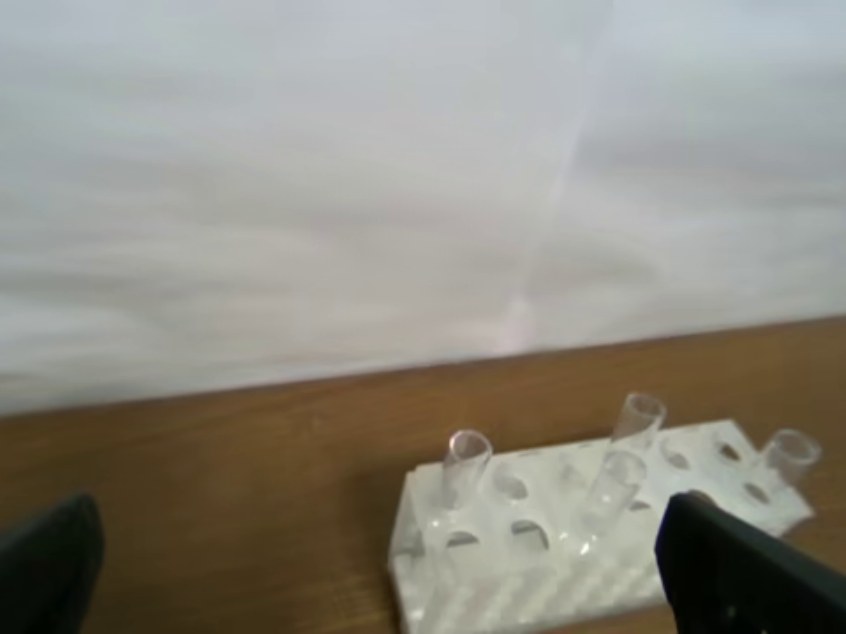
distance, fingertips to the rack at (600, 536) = 19cm
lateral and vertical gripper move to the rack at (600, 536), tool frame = right by 10cm, then down by 12cm
